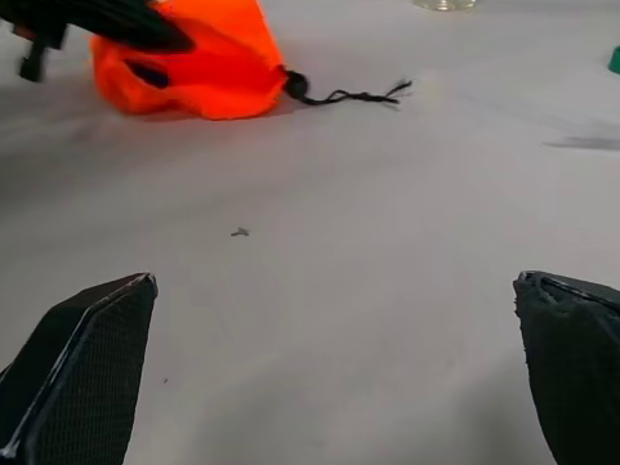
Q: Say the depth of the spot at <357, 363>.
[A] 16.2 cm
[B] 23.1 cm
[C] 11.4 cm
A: A
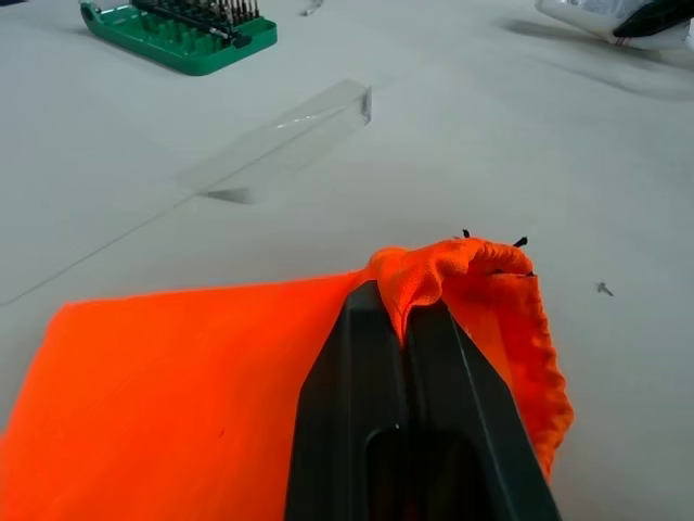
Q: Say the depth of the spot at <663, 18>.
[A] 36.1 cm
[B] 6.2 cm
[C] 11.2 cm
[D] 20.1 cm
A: A
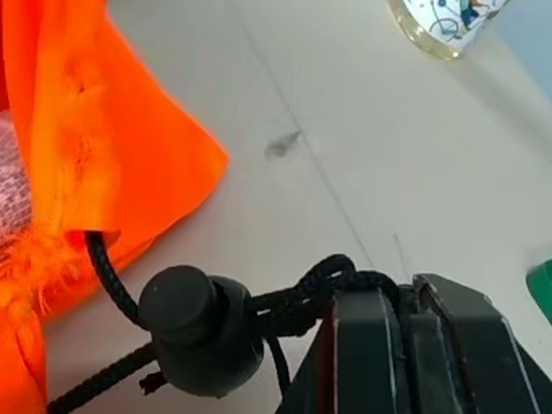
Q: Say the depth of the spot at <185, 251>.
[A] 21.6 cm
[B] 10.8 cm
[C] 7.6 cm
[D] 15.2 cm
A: A
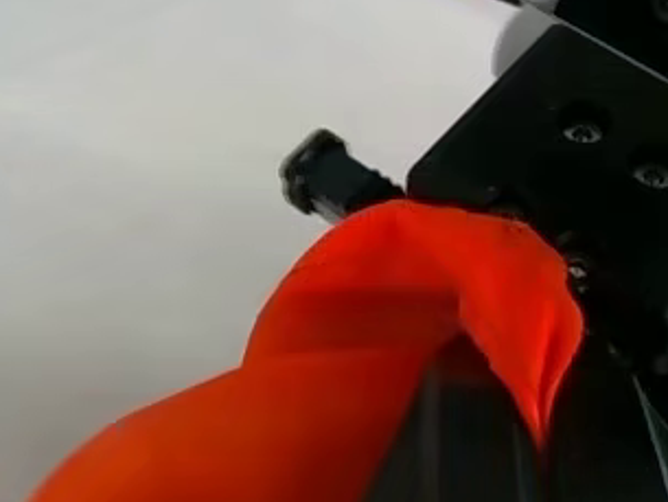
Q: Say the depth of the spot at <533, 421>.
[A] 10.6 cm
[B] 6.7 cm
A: B
